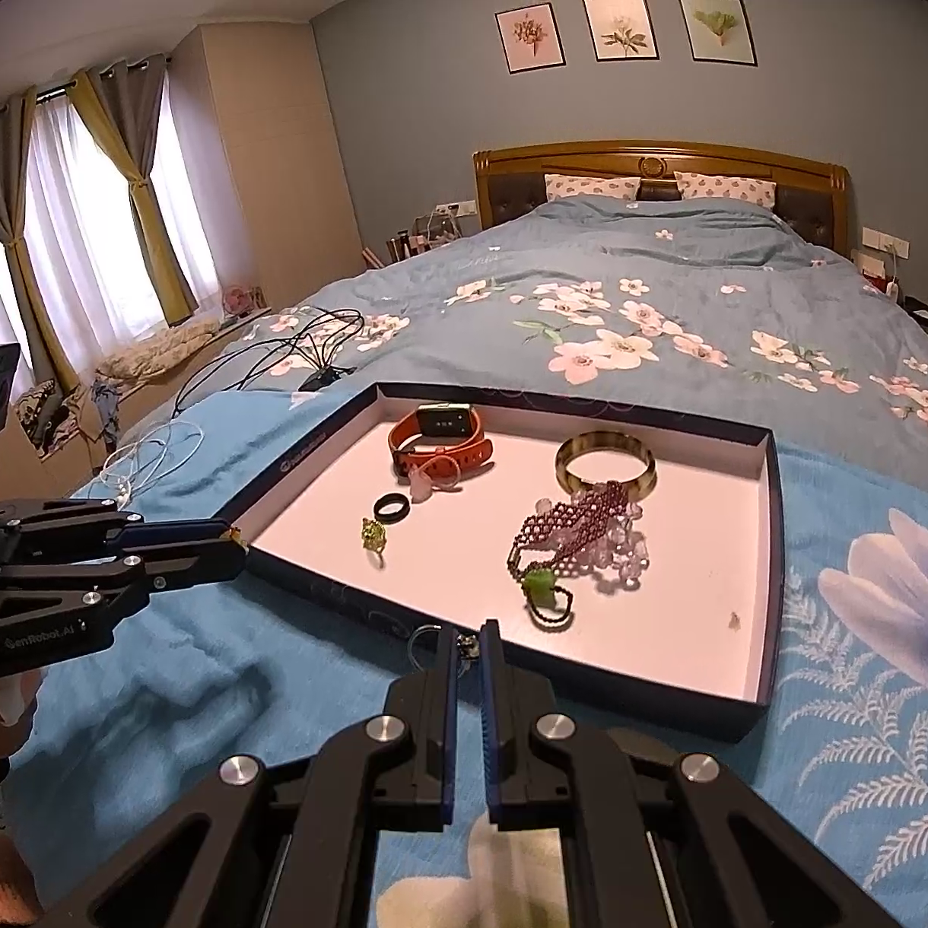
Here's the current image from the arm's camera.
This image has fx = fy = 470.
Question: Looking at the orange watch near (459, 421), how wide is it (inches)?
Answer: 2.6 inches

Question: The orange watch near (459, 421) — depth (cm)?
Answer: 32.4 centimeters

